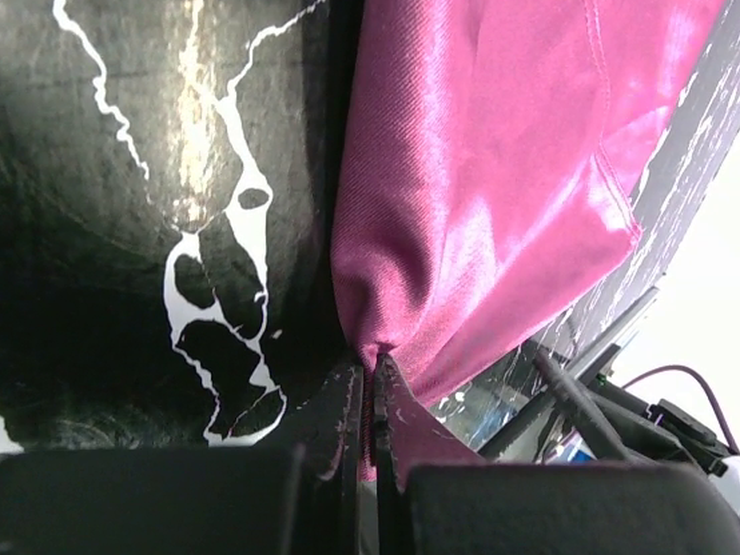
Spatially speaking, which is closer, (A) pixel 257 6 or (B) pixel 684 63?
(A) pixel 257 6

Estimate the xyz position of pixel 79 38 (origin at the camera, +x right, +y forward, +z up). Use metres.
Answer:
(-0.037, 0.068, 0.031)

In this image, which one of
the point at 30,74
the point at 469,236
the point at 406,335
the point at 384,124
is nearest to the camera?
the point at 30,74

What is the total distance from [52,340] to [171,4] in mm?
55

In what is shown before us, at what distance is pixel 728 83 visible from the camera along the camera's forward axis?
1.423 ft

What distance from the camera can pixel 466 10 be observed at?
11.7 centimetres

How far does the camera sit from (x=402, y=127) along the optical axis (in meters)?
0.111

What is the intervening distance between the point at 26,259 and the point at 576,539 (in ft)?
0.256

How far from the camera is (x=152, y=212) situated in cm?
8.7

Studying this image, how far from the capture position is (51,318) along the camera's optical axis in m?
0.081

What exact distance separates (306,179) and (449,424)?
0.058 m

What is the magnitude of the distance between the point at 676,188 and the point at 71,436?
516 mm

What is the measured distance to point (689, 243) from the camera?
28.30 inches

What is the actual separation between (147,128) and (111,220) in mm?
15

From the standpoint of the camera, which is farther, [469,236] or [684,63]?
[684,63]

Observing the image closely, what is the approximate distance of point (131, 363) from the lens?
0.318ft

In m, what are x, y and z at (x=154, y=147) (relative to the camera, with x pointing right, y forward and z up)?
(-0.034, 0.082, 0.020)

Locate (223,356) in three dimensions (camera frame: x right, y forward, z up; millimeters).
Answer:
(-32, 115, -18)

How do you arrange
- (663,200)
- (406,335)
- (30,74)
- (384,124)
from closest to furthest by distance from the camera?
(30,74) → (384,124) → (406,335) → (663,200)

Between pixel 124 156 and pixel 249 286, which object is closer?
pixel 124 156

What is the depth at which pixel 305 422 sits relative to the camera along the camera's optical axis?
91 millimetres

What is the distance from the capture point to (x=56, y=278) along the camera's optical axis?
79mm

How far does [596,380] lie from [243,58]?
0.549 metres
